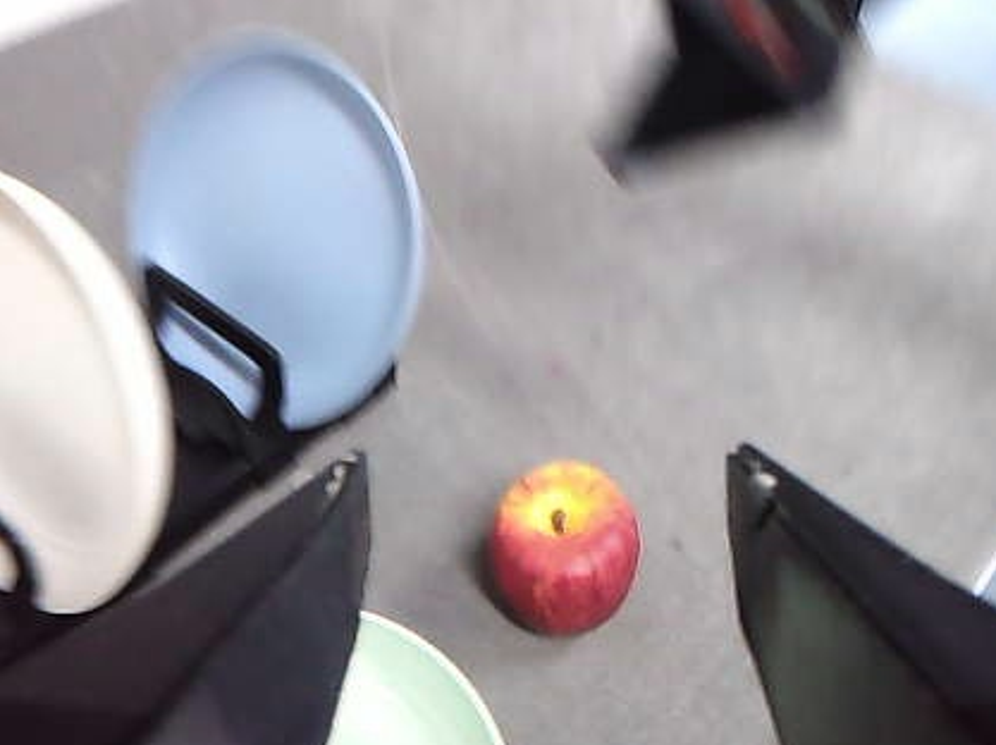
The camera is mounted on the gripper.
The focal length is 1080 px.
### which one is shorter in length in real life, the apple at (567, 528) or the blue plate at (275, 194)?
the apple

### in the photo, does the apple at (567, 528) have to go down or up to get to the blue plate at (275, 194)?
up

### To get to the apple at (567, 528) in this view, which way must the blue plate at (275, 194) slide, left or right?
right

